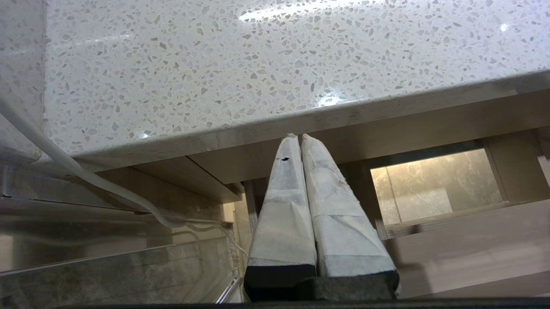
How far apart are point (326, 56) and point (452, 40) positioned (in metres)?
0.08

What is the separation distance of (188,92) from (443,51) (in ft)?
0.49

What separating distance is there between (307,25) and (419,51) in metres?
0.07

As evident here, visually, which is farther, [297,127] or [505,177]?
[505,177]

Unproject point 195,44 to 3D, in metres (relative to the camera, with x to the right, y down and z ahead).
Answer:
(-0.044, -0.067, 0.163)

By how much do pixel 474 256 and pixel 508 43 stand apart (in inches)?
28.18

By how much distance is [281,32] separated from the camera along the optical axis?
0.16 m

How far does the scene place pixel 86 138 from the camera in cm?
15.4

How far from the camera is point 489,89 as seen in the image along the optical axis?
0.16 meters

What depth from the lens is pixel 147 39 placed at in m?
0.17

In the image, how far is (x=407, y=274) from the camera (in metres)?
0.68

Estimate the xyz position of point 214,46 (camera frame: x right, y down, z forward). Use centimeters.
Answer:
(-3.3, -6.5, 16.2)

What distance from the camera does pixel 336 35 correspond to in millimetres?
162

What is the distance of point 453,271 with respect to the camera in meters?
0.68

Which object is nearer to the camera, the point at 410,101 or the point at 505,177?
the point at 410,101

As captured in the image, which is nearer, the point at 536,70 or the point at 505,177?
the point at 536,70

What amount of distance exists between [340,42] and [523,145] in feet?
2.35

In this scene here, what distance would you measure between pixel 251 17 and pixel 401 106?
4.08 inches

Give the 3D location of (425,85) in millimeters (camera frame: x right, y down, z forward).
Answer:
(86, -41, 153)

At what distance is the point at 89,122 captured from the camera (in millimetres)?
156

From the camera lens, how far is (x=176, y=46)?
0.536 feet
